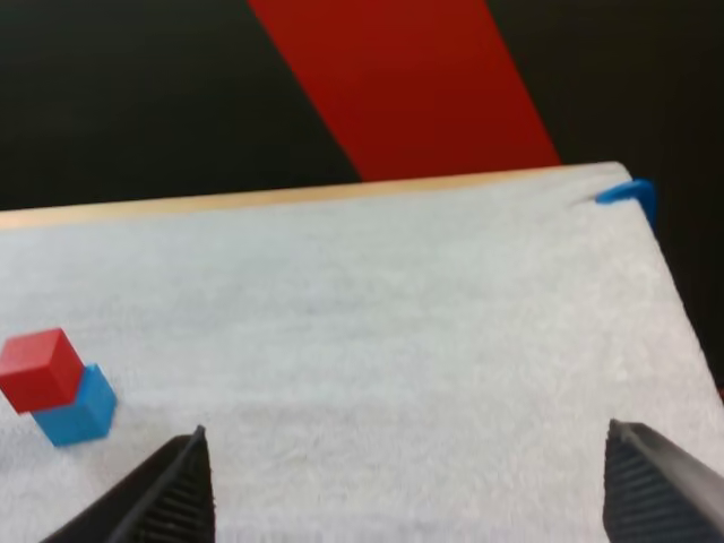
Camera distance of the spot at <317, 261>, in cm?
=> 65.1 cm
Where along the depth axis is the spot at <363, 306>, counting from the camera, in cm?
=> 58.5 cm
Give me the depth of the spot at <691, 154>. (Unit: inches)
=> 39.7 in
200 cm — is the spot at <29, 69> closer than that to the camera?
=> yes
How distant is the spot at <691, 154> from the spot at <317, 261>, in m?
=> 0.651 m
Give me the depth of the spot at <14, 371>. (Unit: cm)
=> 45.7 cm
